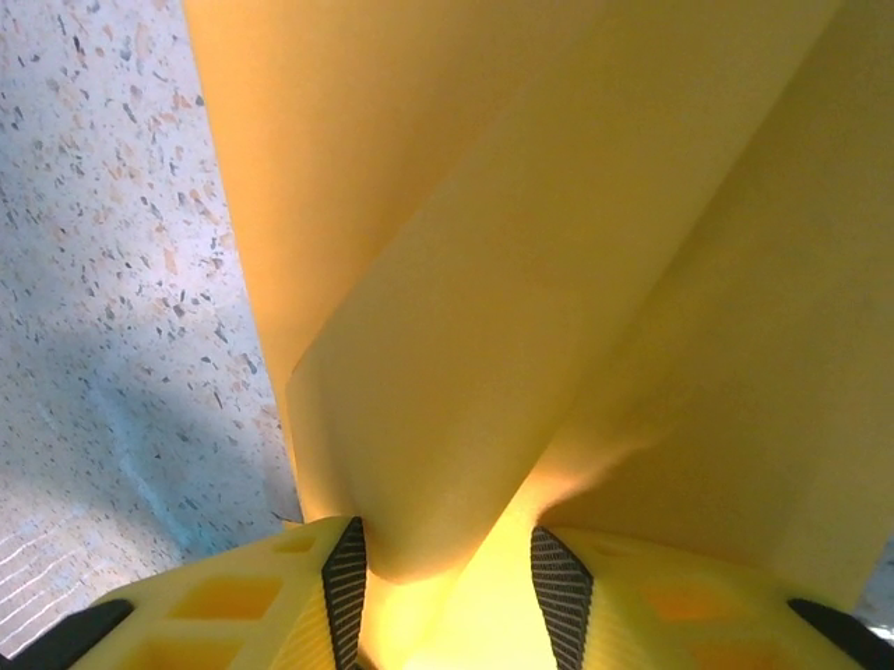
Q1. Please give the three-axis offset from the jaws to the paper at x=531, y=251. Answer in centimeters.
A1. Right 0.9 cm, then up 5.2 cm, then back 0.3 cm

